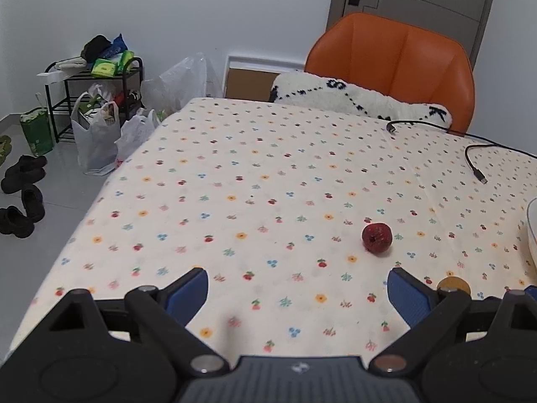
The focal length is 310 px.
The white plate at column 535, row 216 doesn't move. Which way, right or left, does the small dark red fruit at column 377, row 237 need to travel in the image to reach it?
Right.

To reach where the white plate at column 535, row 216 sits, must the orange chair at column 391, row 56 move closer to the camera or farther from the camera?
Closer.

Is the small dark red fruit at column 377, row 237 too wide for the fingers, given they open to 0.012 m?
Yes.

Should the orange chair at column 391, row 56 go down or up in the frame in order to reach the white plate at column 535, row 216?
Down.

